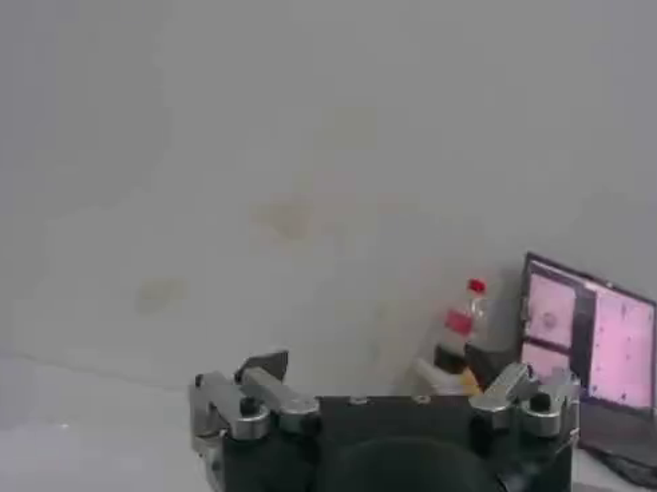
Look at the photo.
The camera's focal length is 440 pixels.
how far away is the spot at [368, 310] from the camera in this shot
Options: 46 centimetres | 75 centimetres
75 centimetres
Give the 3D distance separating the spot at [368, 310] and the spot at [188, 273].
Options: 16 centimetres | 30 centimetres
30 centimetres
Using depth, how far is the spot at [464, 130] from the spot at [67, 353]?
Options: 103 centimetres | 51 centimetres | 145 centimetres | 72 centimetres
72 centimetres
